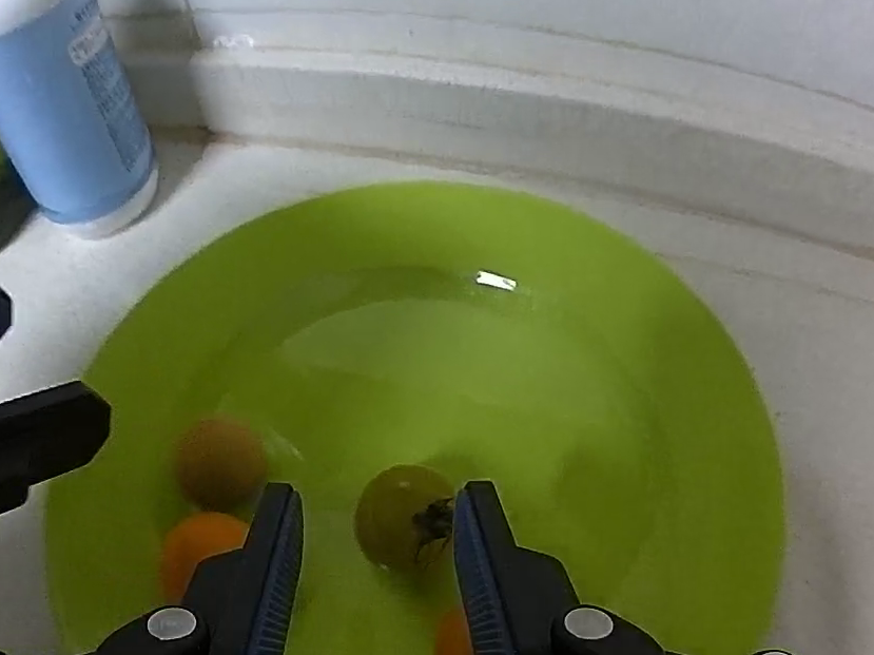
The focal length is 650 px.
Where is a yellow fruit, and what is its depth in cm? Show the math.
Position in the image: (406, 512)
Endpoints: (403, 465), (403, 570)
Size in pixels = 570 - 465 = 105 px
True size ≈ 2.7 cm
Distance = focal length · true size / size in pixels = 650 · 2.7 / 105 = 16.7 cm
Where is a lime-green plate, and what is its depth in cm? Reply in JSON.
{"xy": [464, 330], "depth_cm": 21.7}
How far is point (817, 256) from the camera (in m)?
0.228
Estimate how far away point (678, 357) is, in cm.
18.9
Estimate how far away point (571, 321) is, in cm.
20.9
